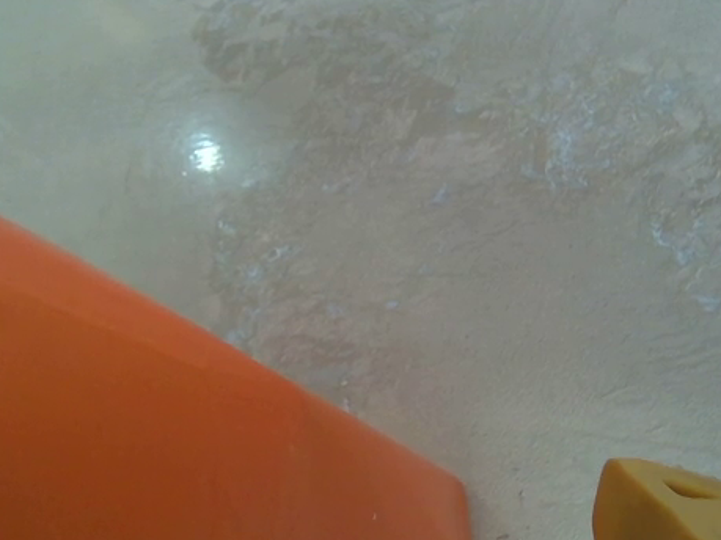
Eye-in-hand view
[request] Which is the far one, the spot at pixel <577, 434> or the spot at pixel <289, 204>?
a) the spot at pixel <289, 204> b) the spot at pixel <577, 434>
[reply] a
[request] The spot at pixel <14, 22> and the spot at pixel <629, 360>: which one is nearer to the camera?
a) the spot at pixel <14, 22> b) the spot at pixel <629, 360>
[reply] b
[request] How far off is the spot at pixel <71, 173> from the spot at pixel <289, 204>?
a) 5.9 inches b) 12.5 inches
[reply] a
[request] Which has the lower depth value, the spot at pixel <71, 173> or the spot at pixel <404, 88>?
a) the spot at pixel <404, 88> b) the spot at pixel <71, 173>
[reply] a
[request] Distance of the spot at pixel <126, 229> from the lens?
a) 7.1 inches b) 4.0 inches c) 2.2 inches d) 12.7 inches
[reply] d
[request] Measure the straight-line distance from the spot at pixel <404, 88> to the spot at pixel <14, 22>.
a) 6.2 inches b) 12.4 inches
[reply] b
